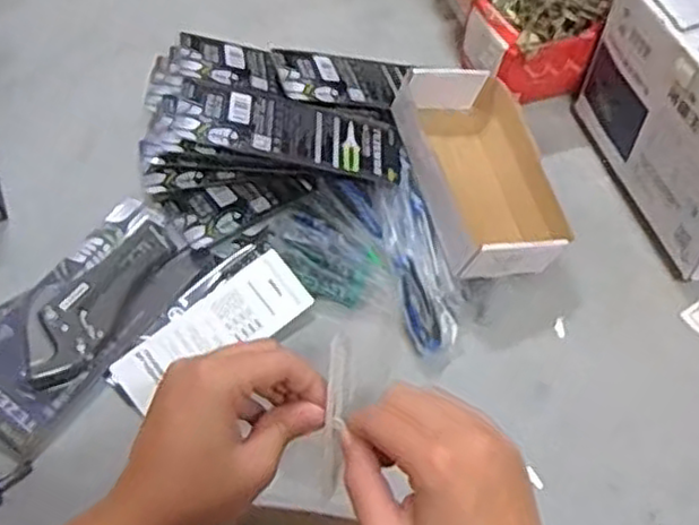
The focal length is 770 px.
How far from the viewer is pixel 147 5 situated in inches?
45.92

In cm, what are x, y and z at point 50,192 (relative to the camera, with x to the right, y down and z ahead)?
(-39.3, -9.1, 98.7)

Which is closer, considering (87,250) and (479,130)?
(87,250)

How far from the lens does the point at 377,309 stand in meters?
0.856

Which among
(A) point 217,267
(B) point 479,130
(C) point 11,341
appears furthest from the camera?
(B) point 479,130

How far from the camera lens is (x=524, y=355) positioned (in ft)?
2.820

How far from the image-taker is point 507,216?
914 mm

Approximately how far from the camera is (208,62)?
3.058 feet

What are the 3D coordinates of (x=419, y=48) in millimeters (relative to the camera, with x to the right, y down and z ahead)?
(102, -319, 1169)

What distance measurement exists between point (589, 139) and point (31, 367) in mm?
745

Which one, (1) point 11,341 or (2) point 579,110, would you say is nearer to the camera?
(1) point 11,341

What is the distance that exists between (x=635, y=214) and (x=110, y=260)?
0.625 meters

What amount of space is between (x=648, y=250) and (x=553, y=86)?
262mm

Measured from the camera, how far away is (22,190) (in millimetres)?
978

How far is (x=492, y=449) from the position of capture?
325 millimetres

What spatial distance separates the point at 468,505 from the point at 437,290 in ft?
1.873

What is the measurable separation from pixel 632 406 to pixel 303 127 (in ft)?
1.556

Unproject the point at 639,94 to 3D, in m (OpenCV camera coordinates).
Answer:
(0.324, -0.188, 0.898)

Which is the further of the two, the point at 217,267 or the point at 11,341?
the point at 217,267

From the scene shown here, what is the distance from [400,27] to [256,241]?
455 mm

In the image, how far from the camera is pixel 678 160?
853 millimetres

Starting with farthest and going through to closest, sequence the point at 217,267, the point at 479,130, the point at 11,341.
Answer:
the point at 479,130
the point at 217,267
the point at 11,341

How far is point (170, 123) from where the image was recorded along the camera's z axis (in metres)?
0.864
